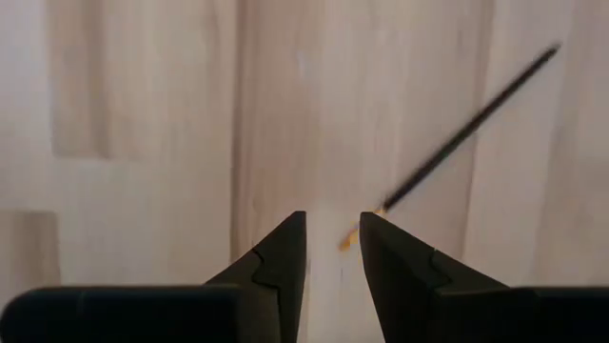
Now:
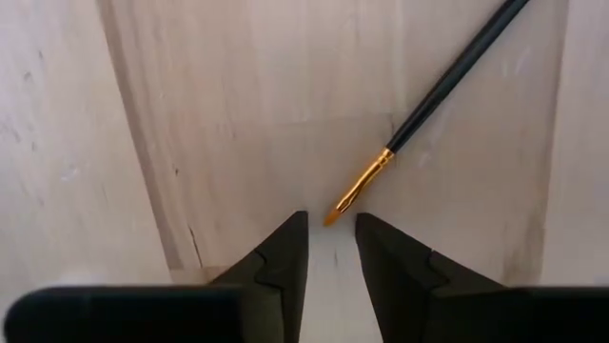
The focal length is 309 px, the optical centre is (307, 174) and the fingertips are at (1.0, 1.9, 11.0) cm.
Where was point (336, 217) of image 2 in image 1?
[349, 243]
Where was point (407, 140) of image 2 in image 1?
[395, 203]
